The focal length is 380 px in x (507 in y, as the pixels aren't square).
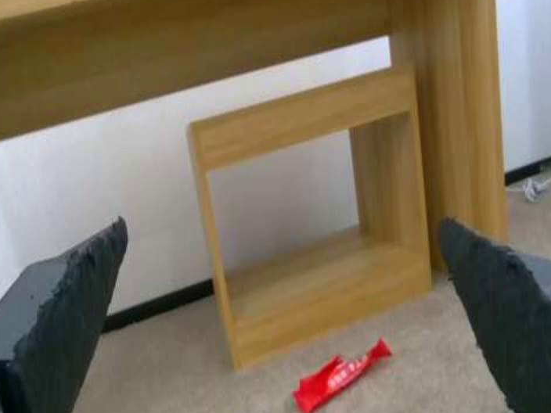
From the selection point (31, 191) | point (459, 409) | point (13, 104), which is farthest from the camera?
point (31, 191)

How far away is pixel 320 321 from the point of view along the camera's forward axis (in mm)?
999

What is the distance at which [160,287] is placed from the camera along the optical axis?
1.347m

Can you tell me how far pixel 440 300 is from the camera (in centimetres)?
102.0

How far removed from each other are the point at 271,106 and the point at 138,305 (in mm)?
771

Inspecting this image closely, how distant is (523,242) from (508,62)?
2.439 ft

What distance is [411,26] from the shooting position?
3.635 ft

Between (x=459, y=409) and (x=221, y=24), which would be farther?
(x=221, y=24)

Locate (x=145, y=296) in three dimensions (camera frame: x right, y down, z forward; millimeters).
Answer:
(-472, 247, 1336)

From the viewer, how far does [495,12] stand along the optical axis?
0.877 metres

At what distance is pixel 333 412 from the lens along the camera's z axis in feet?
2.451

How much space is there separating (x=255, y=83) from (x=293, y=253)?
49.2 centimetres

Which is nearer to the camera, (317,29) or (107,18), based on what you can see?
(107,18)

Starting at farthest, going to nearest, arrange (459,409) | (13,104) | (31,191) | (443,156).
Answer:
1. (31,191)
2. (443,156)
3. (13,104)
4. (459,409)

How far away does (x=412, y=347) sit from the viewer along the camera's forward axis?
87.4 centimetres

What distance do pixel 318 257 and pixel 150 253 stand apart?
1.967 feet

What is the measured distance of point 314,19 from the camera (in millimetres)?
1125

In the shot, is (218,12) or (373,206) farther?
(373,206)

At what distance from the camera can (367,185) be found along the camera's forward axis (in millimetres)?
1299

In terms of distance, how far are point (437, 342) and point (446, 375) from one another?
105 mm

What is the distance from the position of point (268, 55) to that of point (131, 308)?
0.805 meters

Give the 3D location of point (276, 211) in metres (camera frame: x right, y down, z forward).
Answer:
(0.002, 0.016, 1.447)

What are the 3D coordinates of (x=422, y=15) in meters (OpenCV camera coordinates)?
(0.393, -0.385, 1.059)
